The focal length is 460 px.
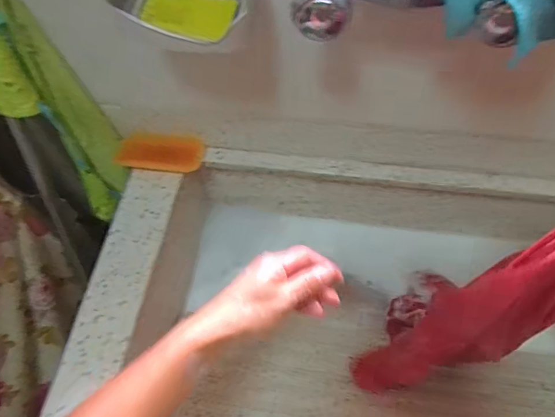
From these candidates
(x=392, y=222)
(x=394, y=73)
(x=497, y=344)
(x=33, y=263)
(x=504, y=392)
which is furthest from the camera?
(x=392, y=222)

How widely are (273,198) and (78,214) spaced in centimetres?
36.9

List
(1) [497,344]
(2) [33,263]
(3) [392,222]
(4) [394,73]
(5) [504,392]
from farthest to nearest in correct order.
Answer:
(3) [392,222] > (2) [33,263] > (5) [504,392] > (4) [394,73] > (1) [497,344]

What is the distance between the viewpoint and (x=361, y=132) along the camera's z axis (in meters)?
0.625

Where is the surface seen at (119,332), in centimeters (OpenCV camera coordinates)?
(-20.3, 15.9, 57.4)

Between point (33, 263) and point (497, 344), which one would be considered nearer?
point (497, 344)

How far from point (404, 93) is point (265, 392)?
425mm

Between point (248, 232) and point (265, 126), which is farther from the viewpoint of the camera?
point (248, 232)

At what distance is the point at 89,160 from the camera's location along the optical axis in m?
0.731

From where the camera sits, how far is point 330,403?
59.0cm

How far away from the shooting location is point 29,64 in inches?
22.94

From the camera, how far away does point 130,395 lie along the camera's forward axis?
30.2 cm

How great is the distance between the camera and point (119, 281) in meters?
0.612

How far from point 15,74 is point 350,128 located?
0.416m

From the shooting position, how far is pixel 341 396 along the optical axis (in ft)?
1.971

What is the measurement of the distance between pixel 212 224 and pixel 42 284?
286 millimetres

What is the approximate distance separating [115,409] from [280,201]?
0.531 meters

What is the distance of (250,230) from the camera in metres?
0.840

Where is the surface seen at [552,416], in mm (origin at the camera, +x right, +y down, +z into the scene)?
(359, 271, 563)

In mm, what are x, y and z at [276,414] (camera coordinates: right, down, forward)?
(-1, 270, 571)

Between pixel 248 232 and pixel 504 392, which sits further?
pixel 248 232

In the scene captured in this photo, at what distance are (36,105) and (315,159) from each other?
0.377 metres

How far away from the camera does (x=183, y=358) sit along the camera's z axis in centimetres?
32.5
